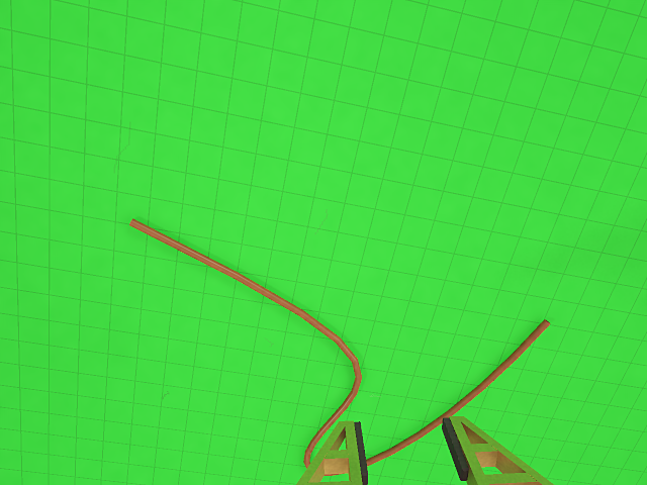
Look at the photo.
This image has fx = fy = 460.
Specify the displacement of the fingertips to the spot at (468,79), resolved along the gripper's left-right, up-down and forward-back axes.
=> 3.3 centimetres to the right, then 9.0 centimetres up, then 7.3 centimetres forward
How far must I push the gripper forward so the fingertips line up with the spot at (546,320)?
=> 7.0 centimetres
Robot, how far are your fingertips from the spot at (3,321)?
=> 16.9 centimetres
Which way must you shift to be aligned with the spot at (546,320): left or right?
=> Right
